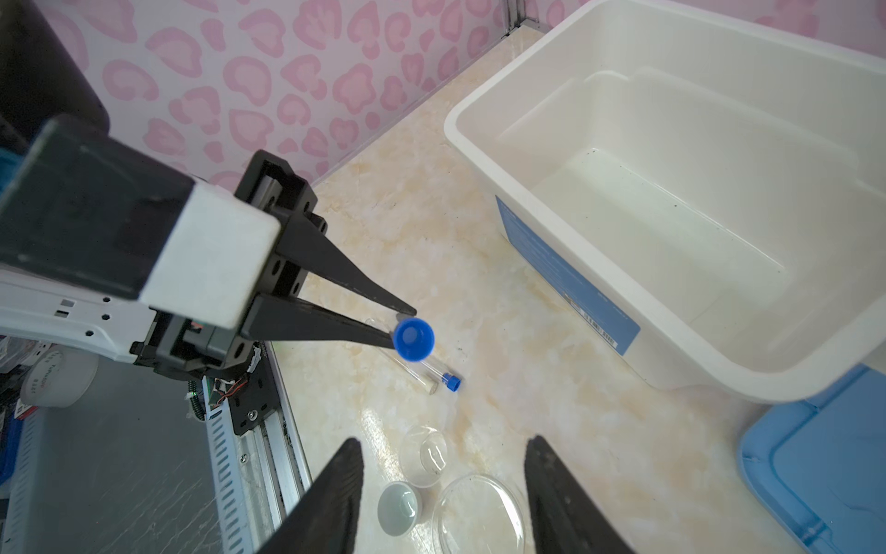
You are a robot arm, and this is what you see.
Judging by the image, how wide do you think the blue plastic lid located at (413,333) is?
It measures about 0.6 in.

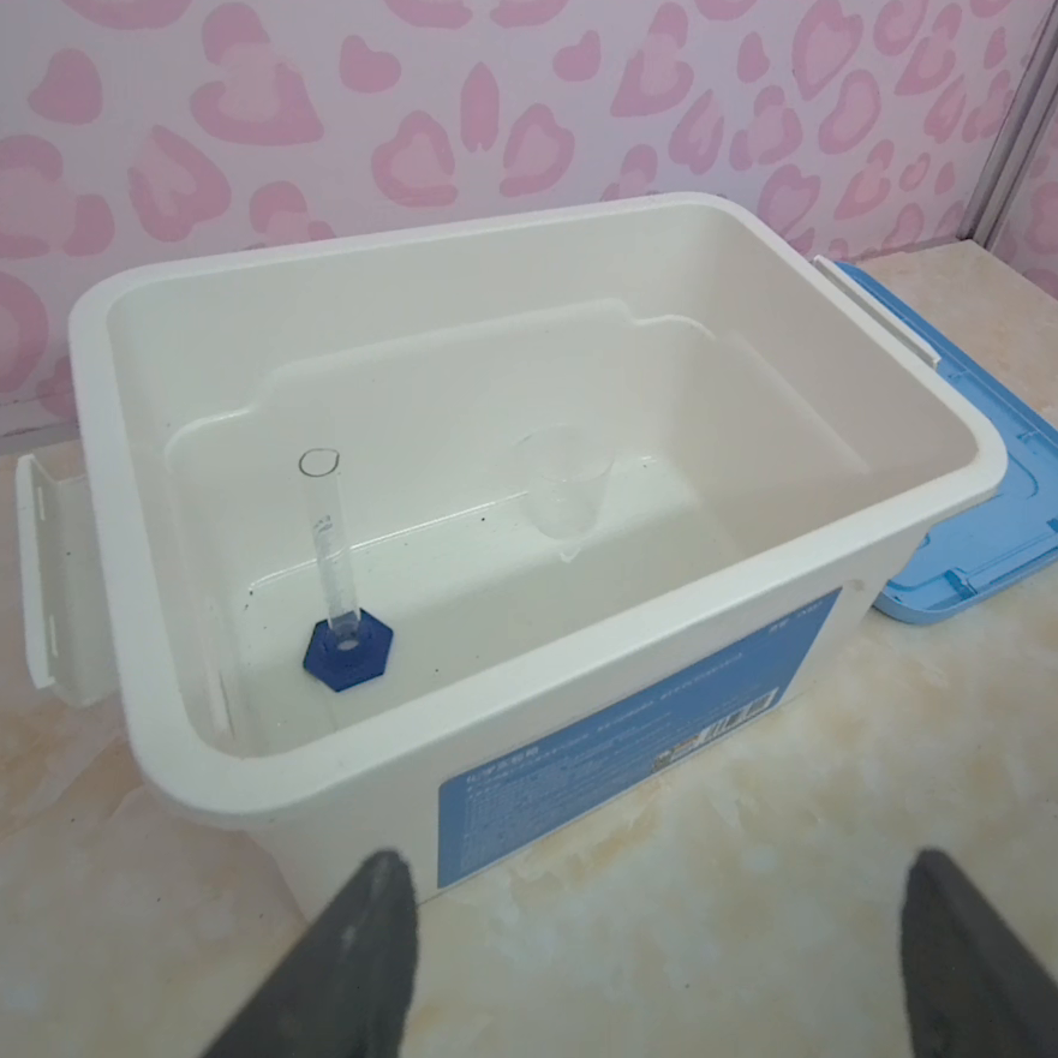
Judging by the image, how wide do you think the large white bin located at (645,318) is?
It measures about 13.1 in.

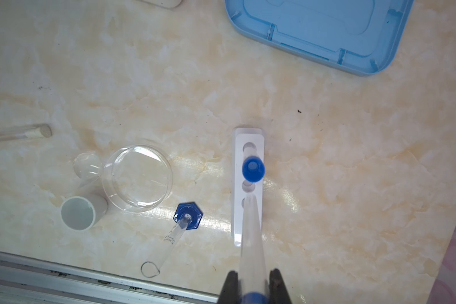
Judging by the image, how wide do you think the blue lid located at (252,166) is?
It measures about 0.6 in.

